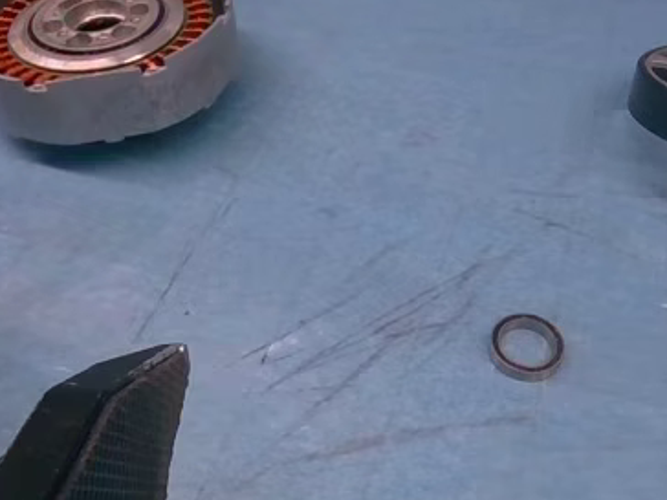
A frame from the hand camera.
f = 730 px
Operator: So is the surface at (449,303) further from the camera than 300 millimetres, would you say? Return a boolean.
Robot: False
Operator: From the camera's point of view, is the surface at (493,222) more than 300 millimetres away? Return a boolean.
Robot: False
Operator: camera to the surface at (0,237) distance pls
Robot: 233 millimetres.
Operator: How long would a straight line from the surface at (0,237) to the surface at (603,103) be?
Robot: 222 millimetres.
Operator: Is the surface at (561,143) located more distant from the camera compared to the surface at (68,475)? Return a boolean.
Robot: True
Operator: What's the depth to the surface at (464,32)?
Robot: 312 millimetres.
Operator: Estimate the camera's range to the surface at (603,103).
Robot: 279 millimetres.
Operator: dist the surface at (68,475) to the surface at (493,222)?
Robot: 189 millimetres.
